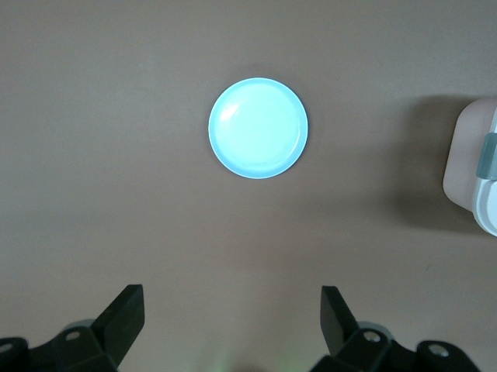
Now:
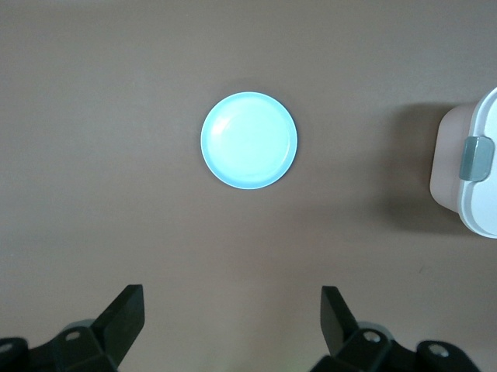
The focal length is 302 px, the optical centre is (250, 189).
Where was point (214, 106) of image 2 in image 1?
[223, 92]
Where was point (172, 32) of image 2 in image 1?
[181, 13]
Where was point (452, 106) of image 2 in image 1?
[473, 99]
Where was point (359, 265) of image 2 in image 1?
[365, 259]
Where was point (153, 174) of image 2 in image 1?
[159, 160]
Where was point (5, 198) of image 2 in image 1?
[11, 178]
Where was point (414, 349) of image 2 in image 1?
on the gripper
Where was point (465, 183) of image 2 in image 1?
[482, 181]
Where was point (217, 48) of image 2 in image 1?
[229, 30]
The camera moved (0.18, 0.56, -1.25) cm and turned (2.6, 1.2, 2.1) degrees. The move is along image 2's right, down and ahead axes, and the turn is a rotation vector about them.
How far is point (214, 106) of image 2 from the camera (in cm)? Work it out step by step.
Match in image 1: (223, 92)
Lens distortion: small
Without the rotation = (223, 92) rotated by (-2.6, -1.2, -2.1) degrees = (214, 108)
Disparity in y = 108 - 106 = 2 px, too small to triangulate
Depth ≈ 58.7 cm
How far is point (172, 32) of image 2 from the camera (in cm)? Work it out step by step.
Match in image 1: (181, 13)
Lens distortion: small
Without the rotation = (181, 13) rotated by (-2.6, -1.2, -2.1) degrees = (170, 33)
Disparity in x = 170 - 172 = -2 px, too small to triangulate
Depth ≈ 56.7 cm
